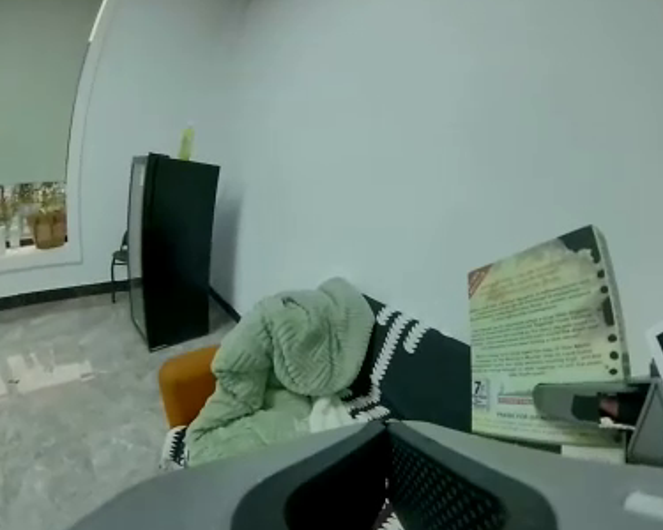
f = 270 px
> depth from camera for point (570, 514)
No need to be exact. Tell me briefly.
Point (570, 514) has a depth from the camera of 3cm.
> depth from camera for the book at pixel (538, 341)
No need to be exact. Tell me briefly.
The book at pixel (538, 341) has a depth from the camera of 21cm.
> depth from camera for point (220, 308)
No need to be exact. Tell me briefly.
Point (220, 308) has a depth from the camera of 206cm.
